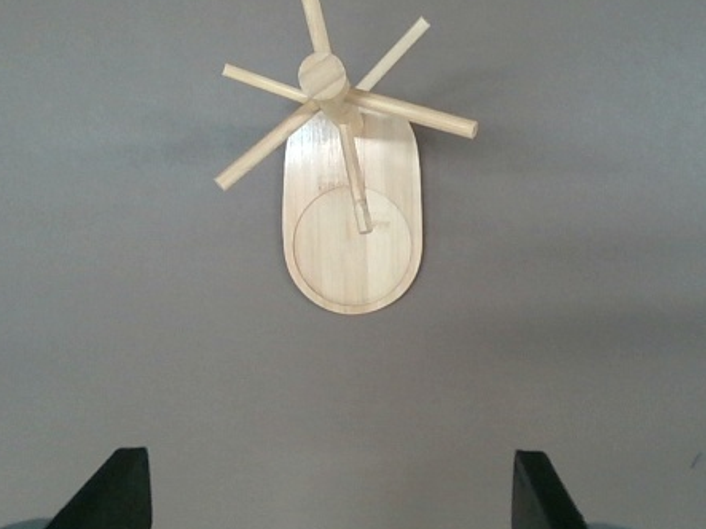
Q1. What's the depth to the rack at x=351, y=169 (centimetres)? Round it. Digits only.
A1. 44

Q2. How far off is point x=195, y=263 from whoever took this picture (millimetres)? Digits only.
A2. 630

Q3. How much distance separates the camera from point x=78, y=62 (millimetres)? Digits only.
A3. 607

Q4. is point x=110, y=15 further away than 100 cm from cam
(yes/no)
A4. no

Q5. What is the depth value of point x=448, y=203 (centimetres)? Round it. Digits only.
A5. 61

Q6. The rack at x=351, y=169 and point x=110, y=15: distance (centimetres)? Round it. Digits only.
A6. 33

